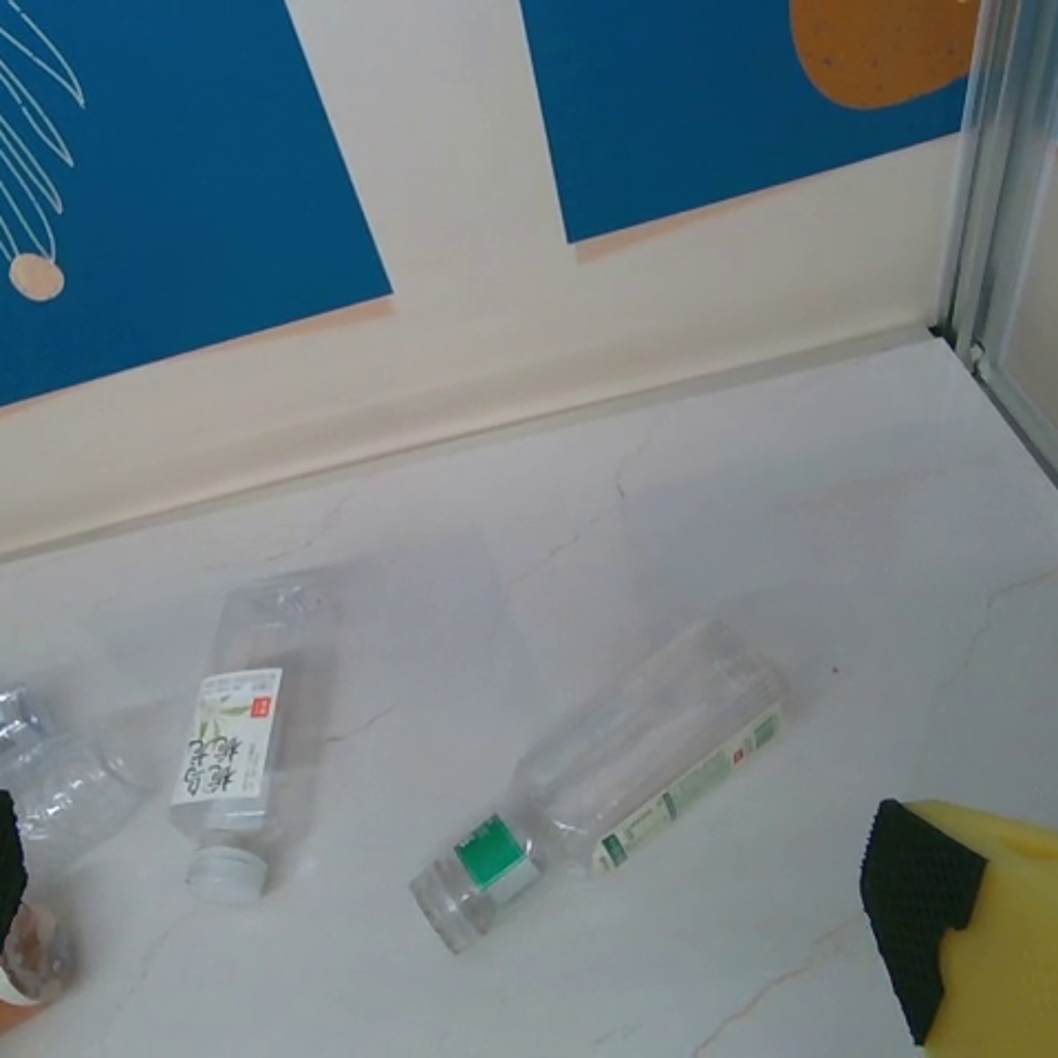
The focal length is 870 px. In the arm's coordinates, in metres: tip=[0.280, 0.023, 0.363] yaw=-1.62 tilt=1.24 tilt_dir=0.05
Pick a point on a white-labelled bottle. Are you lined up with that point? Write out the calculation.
White-labelled bottle: pixel (686, 717)
Where the gripper would land if it went straight down: below the image
Offset right in the image ≈ 0.039 m
Offset up in the image ≈ 0.176 m
Image right, in the arm's axes = (cos(yaw), sin(yaw)) = (cos(-1.62), sin(-1.62)) = (-0.049, -0.999)
Image up, in the arm's axes = (-sin(yaw), cos(yaw)) = (0.999, -0.049)
Move = offset right × image right + offset up × image up = 0.039 × (-0.049, -0.999) + 0.176 × (0.999, -0.049) = (0.174, -0.048) m
Goal = tip + move = (0.280, 0.023) + (0.174, -0.048) = (0.454, -0.025) m
Length of the move = √(0.174² + (-0.048)²) = 0.180 m
Lined up (within 0.02 m)? 0.180 ≥ 0.02, so no
